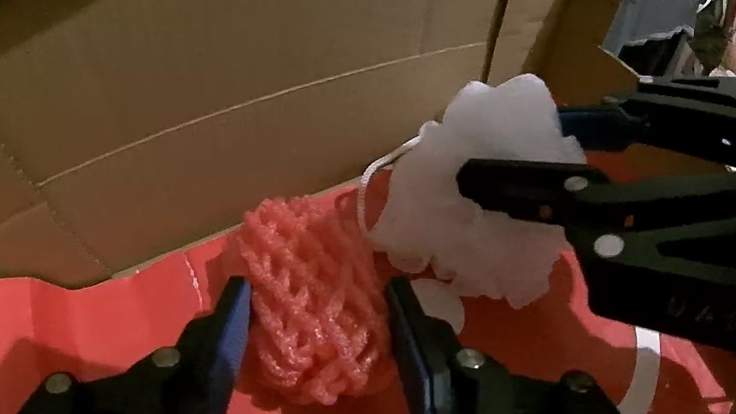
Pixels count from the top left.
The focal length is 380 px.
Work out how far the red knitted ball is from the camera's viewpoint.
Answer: 0.097 m
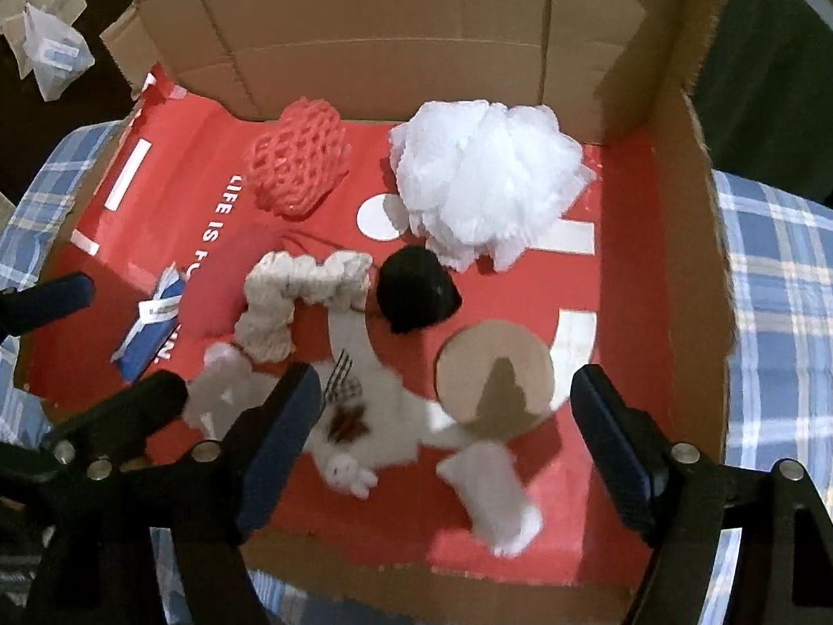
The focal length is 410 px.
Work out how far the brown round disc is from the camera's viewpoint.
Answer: 0.179 m
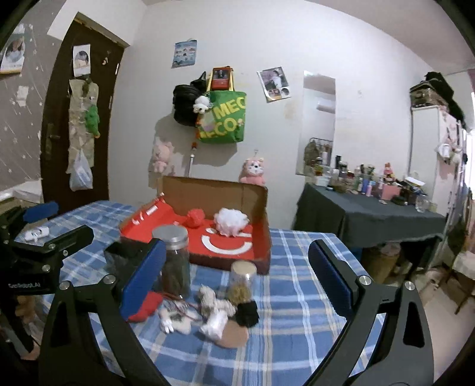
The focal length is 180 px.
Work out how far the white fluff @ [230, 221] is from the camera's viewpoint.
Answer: 0.513 m
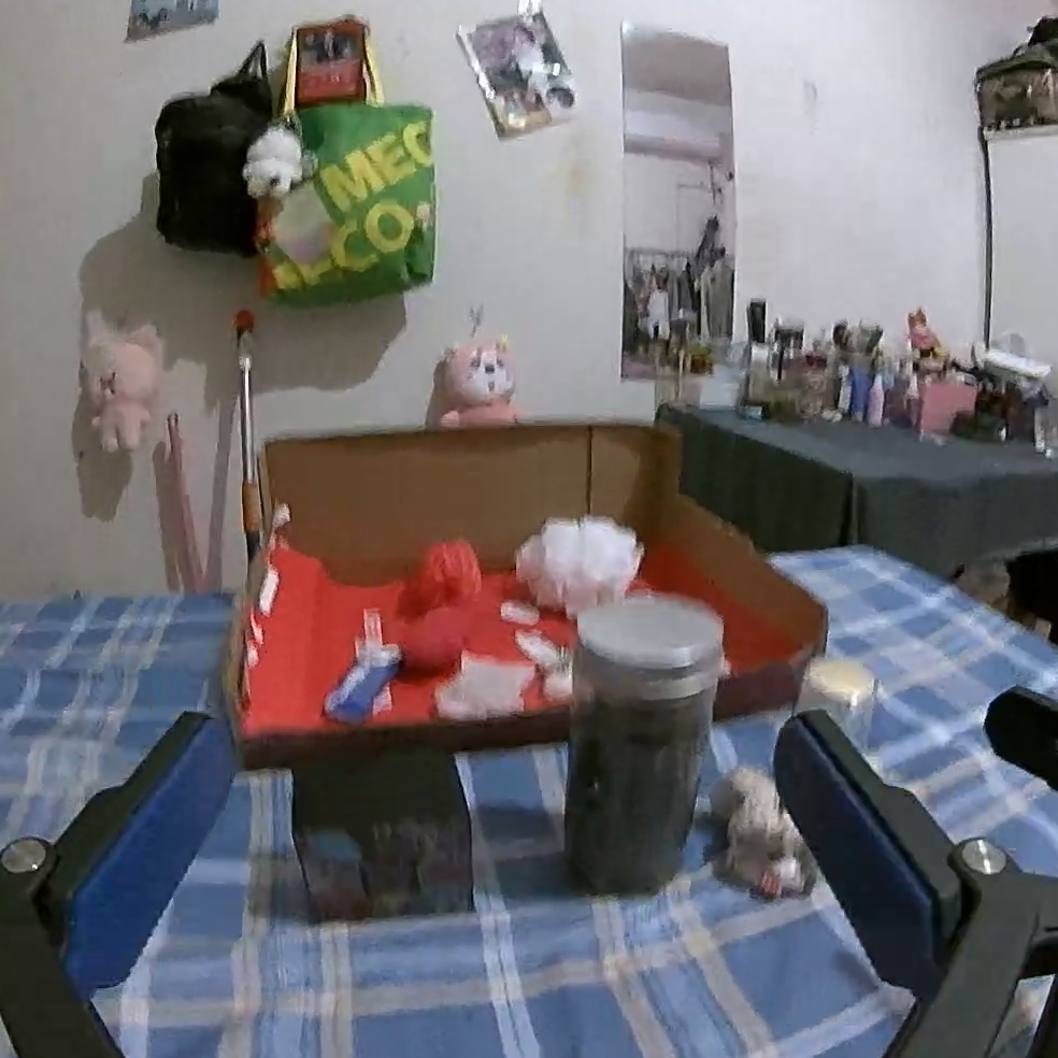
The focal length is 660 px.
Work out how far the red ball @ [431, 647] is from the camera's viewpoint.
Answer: 0.430 m
